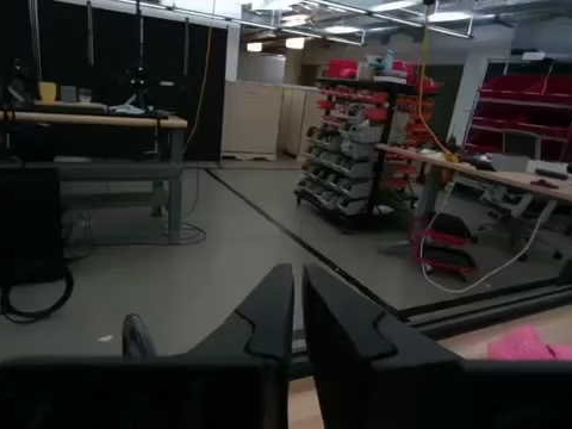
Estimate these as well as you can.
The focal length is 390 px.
What's the depth to point (58, 285), in metres?
Answer: 1.92 m
Point (317, 272) is how far from the camera, in metres?
Answer: 0.10 m
Please estimate how far point (47, 20) lies from point (194, 205). Measure in metres.
Answer: 1.96 m
What's the distance from my viewpoint to point (38, 60), in metres?
Answer: 3.12 m
Quick one: depth of point (47, 20), in metres?
Answer: 3.09 m
Give the depth of point (194, 205) relative to the camera. Measure in metres.
Answer: 3.33 m
